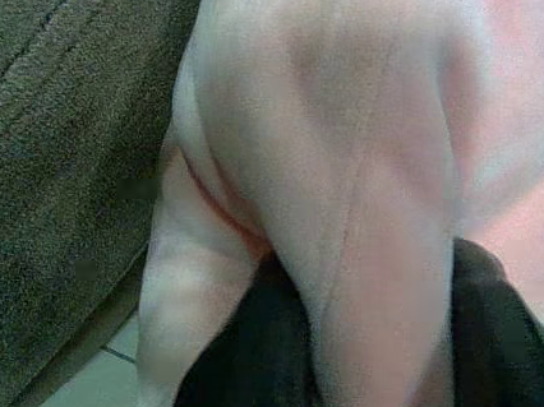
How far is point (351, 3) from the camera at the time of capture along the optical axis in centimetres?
8.1

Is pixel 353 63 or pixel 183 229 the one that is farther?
pixel 183 229

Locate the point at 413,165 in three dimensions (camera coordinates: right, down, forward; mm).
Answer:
(20, -5, 73)

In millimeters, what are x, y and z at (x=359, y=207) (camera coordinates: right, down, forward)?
(12, 1, 72)

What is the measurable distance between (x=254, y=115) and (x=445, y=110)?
3.2 cm

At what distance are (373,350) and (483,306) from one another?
0.052 feet

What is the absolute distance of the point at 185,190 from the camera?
106 mm

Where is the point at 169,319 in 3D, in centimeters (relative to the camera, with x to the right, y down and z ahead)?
(-2.2, 2.5, 11.2)

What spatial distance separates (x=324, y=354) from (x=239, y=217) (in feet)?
0.11

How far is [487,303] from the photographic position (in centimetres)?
6.7

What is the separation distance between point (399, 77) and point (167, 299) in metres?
0.07

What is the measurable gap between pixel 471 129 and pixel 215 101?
4.5 cm

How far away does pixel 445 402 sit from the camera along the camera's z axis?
0.07 m

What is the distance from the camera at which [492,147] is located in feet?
0.30

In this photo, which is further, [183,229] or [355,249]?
[183,229]

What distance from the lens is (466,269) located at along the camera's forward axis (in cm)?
7.3

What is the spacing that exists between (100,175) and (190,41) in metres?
0.05

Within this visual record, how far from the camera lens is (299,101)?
0.08 meters

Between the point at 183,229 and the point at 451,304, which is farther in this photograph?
the point at 183,229

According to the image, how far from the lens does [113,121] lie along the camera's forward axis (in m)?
0.12

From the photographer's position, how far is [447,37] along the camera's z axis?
8.3cm
